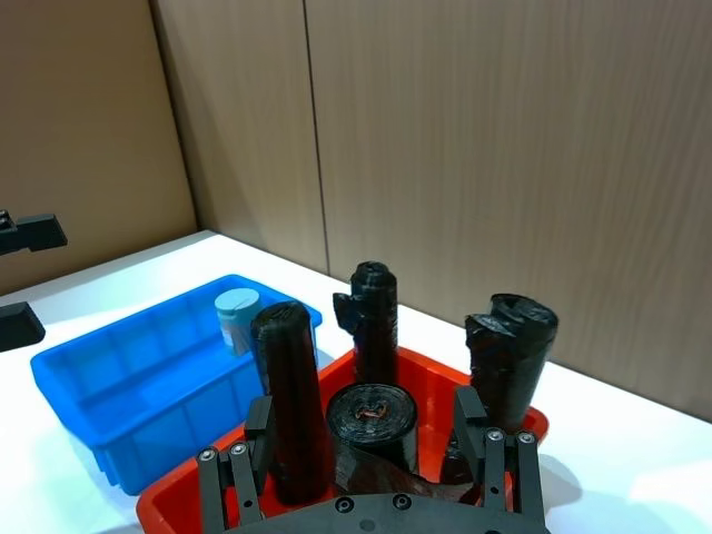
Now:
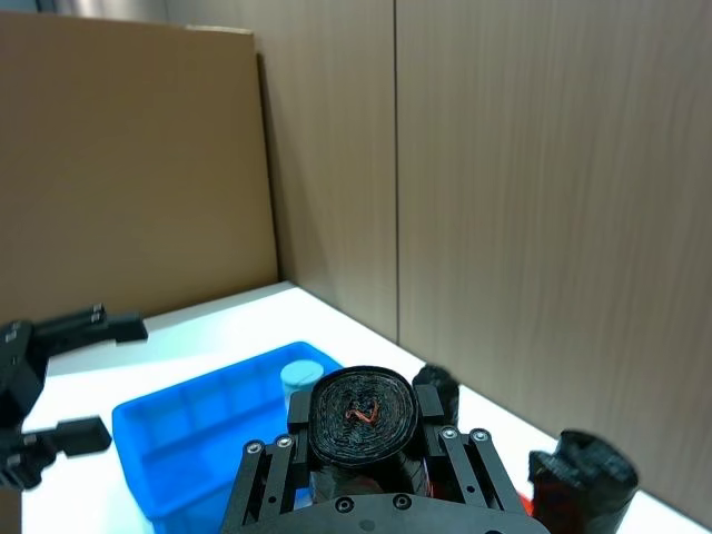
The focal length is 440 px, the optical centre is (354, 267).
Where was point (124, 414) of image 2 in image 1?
[45, 362]
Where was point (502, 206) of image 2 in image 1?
[420, 117]
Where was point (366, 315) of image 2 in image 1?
[294, 250]
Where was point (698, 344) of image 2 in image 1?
[596, 222]
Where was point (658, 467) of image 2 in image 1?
[567, 340]
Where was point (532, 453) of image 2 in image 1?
[468, 317]
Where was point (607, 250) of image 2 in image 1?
[518, 147]
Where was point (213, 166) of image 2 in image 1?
[109, 106]
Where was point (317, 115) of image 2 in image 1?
[222, 42]
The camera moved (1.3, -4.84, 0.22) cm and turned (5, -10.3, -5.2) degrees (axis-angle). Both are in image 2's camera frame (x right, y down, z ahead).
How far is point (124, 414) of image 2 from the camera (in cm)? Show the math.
Same point in image 1: (45, 362)
Lens distortion: small
Corrected for the turn = (45, 362) rotated by (-5, 10.3, 5.2) degrees = (138, 368)
Parallax in y = 368 - 414 = -46 px
Pixels from centre = 368 - 267 = 101 px
Depth = (focal length * move down - pixels from centre * move ahead) / parallax = (440 * (-4.84) - 101 * 0.22) / (-46) = (-2129.6 - 22.22) / (-46) = -2151.82 / (-46) = 46.8 cm
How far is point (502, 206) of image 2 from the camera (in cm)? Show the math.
Same point in image 1: (420, 117)
Lens distortion: small
Corrected for the turn = (420, 117) rotated by (-5, 10.3, 5.2) degrees = (513, 163)
Parallax in y = 163 - 206 = -43 px
Pixels from centre = 163 - 267 = -104 px
Depth = (focal length * move down - pixels from centre * move ahead) / parallax = (440 * (-4.84) - (-104) * 0.22) / (-43) = (-2129.6 - (-22.88)) / (-43) = -2106.72 / (-43) = 49.0 cm
